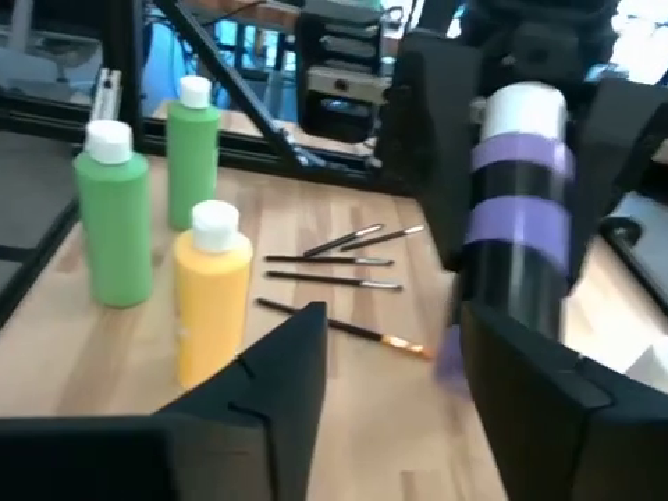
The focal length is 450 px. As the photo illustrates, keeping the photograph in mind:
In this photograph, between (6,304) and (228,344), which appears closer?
(228,344)

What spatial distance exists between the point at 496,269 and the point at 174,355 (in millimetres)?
333

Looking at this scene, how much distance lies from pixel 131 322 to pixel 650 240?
2986mm

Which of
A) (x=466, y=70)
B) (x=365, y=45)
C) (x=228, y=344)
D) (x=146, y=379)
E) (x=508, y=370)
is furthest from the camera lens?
(x=146, y=379)

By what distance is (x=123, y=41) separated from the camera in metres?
0.525

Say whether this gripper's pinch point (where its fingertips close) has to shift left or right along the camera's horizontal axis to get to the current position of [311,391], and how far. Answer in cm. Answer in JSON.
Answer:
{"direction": "left", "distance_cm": 2.1}

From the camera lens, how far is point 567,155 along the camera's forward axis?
133mm

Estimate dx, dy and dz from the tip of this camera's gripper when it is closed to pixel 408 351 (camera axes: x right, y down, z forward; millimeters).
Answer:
(56, 80, 332)

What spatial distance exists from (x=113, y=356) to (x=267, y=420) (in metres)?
0.361

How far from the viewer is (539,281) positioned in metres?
0.109

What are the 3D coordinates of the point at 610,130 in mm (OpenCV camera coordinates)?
(91, -39, 142)

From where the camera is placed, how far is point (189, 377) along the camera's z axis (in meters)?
0.347

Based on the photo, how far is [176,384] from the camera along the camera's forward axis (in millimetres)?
364

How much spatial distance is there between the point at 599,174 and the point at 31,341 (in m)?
0.408

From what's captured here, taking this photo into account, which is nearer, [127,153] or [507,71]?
[507,71]

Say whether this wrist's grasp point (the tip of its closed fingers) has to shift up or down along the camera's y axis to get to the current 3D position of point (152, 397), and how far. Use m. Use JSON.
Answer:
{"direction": "down", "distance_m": 0.094}

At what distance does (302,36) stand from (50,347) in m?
0.325

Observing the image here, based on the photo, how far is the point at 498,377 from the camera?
0.271 feet

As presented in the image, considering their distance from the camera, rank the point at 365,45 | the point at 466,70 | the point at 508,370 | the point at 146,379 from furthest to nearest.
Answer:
1. the point at 146,379
2. the point at 365,45
3. the point at 466,70
4. the point at 508,370

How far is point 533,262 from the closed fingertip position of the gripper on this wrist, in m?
0.036

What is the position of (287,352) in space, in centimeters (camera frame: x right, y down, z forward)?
(-0.8, 1.7, 7.8)

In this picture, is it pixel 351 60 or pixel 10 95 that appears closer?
pixel 351 60

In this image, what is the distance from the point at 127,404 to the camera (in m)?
0.345

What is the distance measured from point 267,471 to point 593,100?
15.1cm

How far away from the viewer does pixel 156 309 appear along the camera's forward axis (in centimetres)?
41.9

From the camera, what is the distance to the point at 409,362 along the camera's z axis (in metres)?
0.430

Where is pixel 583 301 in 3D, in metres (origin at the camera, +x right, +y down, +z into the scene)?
(0.320, 0.065, 0.561)
